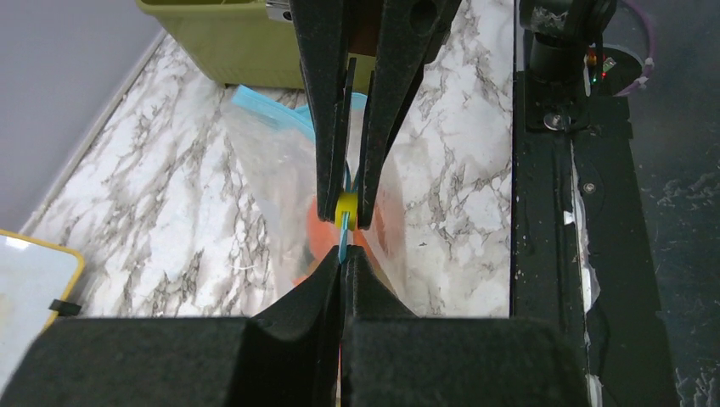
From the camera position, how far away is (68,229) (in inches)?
21.61

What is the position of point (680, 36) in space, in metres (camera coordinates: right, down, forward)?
(0.402, -0.217, 0.461)

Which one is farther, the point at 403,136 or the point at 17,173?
the point at 17,173

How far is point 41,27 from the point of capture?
1.961 ft

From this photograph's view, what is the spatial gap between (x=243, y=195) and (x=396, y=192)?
0.695ft

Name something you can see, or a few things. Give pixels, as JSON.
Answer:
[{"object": "orange toy fruit", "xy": [316, 241]}]

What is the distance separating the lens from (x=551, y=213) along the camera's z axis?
0.389 meters

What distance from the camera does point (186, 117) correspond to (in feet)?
2.026

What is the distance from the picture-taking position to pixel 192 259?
0.467m

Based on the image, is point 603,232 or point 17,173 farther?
point 17,173

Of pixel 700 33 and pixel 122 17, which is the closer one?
pixel 700 33

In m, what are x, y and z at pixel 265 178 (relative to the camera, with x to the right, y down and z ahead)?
(-0.135, -0.041, 0.506)

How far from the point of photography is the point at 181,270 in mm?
462

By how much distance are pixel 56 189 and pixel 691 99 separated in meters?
0.911

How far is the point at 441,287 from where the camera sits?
0.377 m

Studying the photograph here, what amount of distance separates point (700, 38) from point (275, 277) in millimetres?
597

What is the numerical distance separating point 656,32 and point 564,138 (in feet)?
0.700

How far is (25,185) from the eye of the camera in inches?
23.21
